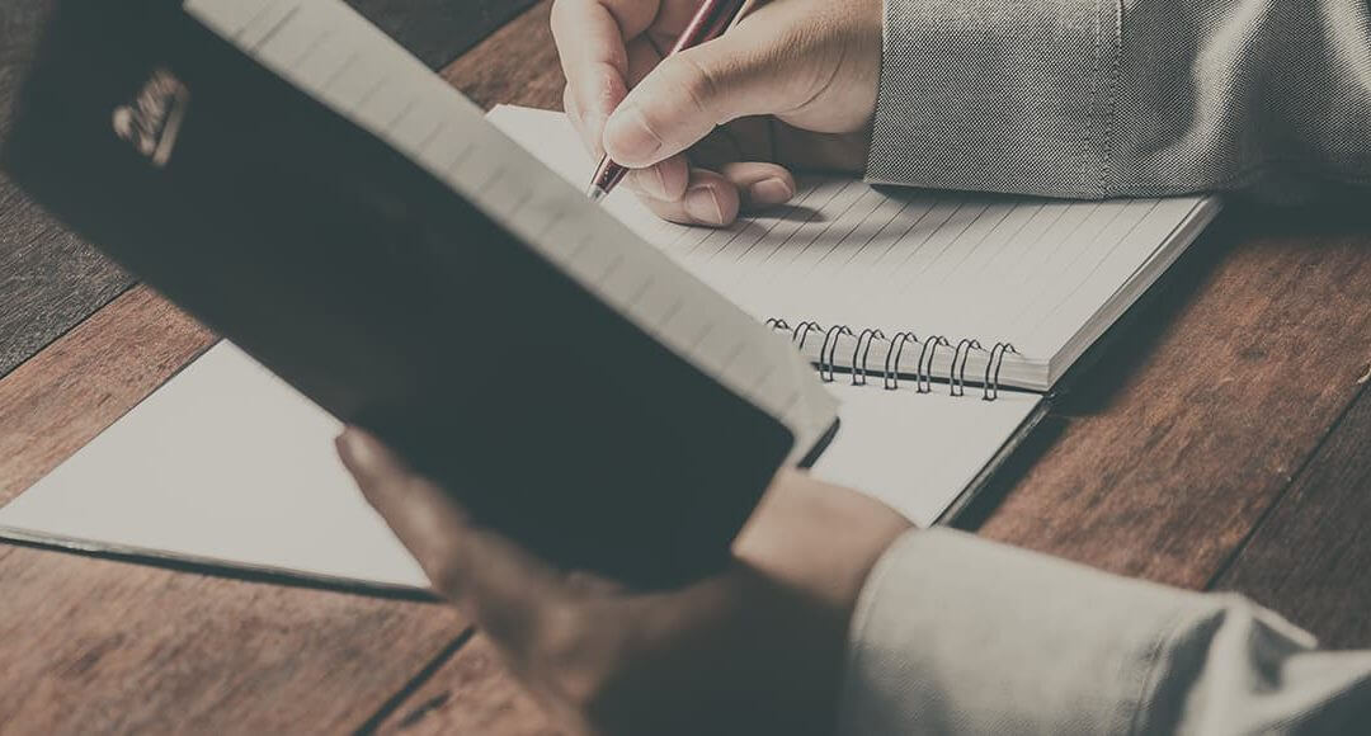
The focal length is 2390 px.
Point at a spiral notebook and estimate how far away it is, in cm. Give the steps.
Pixel: (918, 264)
Edges: (490, 117), (1143, 292)
Apparent size = √((1143 - 490)² + (292 - 117)²) = 676 px
Actual size ≈ 19.5 cm
Distance = focal length · actual size / apparent size = 2390 · 19.5 / 676 = 68.9 cm
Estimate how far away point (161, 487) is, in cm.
63.0
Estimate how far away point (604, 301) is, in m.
0.499
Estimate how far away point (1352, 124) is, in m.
0.711
